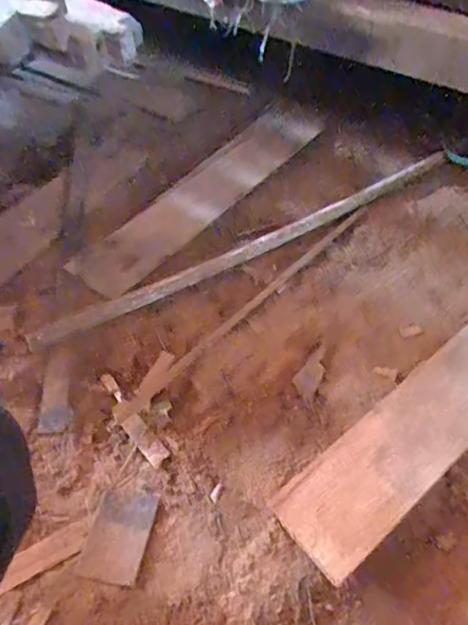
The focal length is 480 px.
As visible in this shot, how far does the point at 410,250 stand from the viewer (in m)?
0.919

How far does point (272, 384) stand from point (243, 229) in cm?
42.7

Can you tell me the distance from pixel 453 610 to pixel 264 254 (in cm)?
58.6

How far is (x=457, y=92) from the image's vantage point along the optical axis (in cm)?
106.8

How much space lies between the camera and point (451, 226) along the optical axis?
96.9cm

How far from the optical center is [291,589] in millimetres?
559

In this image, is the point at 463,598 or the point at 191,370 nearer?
the point at 463,598

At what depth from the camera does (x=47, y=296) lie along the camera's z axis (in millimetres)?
797

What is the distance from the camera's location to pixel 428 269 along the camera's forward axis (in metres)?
0.882

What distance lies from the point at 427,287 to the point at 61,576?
0.706 metres

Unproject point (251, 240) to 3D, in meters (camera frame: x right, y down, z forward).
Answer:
(0.032, -0.133, 0.895)

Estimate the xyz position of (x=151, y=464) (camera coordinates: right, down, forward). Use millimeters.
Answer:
(-109, 200, 639)

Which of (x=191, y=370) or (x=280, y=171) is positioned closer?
(x=191, y=370)

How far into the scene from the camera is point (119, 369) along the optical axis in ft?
2.402

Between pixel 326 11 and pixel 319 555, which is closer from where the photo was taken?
pixel 319 555

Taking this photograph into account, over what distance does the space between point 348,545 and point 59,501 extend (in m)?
0.357

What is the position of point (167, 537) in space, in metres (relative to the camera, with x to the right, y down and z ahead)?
(-0.079, 0.267, 0.576)

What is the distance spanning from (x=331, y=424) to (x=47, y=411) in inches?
15.67

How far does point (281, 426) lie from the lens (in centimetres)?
66.9

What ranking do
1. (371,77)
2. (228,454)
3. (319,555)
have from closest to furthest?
(319,555) → (228,454) → (371,77)

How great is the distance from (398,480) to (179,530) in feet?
0.919

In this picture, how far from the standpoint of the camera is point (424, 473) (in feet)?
2.032

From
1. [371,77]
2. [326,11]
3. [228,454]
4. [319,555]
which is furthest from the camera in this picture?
[371,77]
